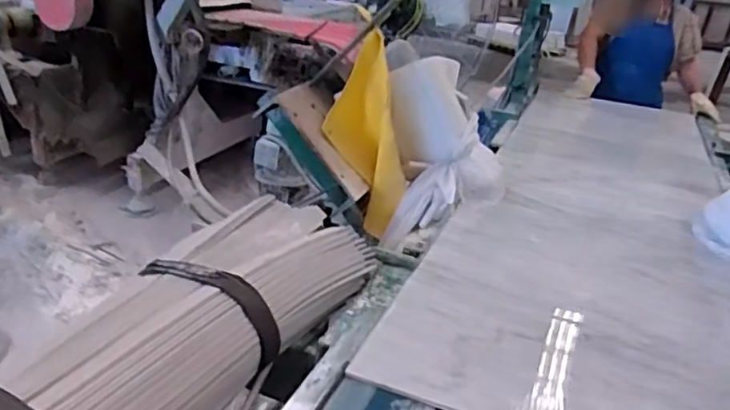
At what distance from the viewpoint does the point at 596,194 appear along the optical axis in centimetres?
169.4

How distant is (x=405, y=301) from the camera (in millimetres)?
1074

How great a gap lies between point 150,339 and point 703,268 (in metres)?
1.071

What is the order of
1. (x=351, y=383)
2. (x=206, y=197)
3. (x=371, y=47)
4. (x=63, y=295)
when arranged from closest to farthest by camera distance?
(x=351, y=383)
(x=371, y=47)
(x=63, y=295)
(x=206, y=197)

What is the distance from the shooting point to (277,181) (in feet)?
7.789

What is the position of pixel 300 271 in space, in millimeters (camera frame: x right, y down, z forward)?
(-119, 122, 1179)

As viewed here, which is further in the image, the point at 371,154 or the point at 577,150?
the point at 577,150

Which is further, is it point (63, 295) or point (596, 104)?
point (596, 104)

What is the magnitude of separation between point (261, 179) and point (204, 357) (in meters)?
1.440

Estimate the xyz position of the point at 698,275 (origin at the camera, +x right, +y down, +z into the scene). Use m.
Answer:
(0.669, 0.140, 1.284)

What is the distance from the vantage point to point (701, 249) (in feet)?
4.541

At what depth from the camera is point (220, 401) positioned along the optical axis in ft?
3.404

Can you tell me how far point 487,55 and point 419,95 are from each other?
1.007m

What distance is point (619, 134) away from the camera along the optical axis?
7.574ft

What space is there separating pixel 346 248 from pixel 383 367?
0.396m

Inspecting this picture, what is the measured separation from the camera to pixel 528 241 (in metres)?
1.379

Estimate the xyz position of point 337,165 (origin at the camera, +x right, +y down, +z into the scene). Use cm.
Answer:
(-6.3, -9.0, 145.7)

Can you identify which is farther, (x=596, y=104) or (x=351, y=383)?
(x=596, y=104)

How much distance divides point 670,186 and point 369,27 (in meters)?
1.001

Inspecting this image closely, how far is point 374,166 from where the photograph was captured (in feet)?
5.038

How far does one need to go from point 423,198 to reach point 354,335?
564 mm

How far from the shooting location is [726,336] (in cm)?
110.1

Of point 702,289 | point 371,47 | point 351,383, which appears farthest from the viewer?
point 371,47
